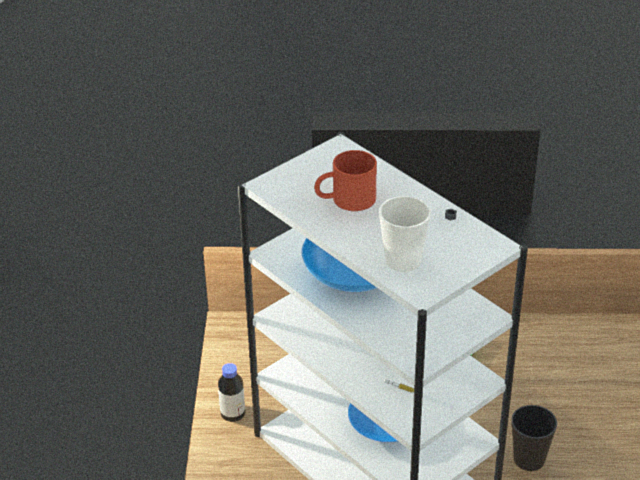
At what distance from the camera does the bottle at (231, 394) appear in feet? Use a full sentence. The bottle at (231, 394) has a depth from the camera of 8.7 ft.
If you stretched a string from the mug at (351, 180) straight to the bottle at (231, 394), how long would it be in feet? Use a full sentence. The direct distance between the mug at (351, 180) and the bottle at (231, 394) works out to 2.2 ft.
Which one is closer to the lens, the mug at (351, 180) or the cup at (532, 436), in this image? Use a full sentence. Depth-wise, of the mug at (351, 180) and the cup at (532, 436), the nearer is the mug.
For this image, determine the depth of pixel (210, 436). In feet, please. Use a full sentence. The camera is separated from pixel (210, 436) by 8.8 ft.
